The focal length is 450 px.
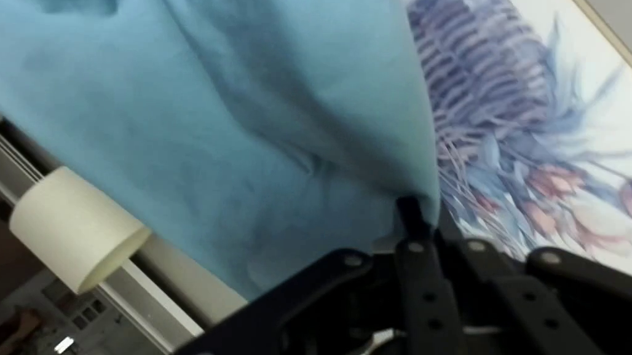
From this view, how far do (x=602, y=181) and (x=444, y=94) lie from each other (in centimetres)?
14.1

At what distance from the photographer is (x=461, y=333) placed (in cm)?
8.5

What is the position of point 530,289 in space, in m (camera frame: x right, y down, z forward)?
(0.047, 0.025, 0.097)

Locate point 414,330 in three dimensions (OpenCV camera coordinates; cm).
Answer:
(1.9, 2.9, 8.6)

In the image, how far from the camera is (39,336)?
4.177 meters

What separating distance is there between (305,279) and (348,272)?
1.1 centimetres

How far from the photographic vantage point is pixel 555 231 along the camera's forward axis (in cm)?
39.6

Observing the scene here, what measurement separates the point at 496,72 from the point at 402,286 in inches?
11.32

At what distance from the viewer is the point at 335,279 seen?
111 mm

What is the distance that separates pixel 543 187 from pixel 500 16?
15.1cm

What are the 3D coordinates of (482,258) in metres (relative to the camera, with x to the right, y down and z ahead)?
(0.044, 0.022, 0.118)

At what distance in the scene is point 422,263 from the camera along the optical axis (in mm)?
115

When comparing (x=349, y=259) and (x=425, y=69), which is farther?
(x=425, y=69)

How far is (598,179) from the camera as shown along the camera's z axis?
33.9cm

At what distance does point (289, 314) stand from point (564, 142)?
0.317 meters

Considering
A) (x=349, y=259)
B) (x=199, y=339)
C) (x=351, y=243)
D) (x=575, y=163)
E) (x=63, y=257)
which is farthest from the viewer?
(x=63, y=257)

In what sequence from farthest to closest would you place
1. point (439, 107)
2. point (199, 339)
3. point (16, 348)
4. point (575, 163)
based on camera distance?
1. point (16, 348)
2. point (439, 107)
3. point (575, 163)
4. point (199, 339)

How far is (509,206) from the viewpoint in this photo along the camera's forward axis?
0.415 m

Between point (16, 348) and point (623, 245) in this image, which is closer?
point (623, 245)

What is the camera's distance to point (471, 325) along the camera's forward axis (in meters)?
0.104

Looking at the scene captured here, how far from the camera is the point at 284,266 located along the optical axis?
195 mm

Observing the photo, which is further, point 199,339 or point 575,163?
point 575,163
